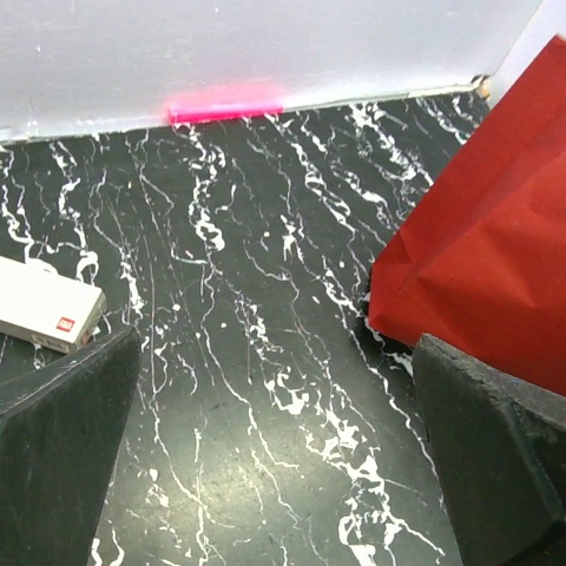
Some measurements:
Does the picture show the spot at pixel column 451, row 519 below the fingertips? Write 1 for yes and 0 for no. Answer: 1.
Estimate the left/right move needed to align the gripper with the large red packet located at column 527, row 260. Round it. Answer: 18 cm to the right, more or less.
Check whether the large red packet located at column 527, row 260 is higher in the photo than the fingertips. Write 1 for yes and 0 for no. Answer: 1.
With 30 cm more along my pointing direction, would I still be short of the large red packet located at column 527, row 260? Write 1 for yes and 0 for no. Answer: 0
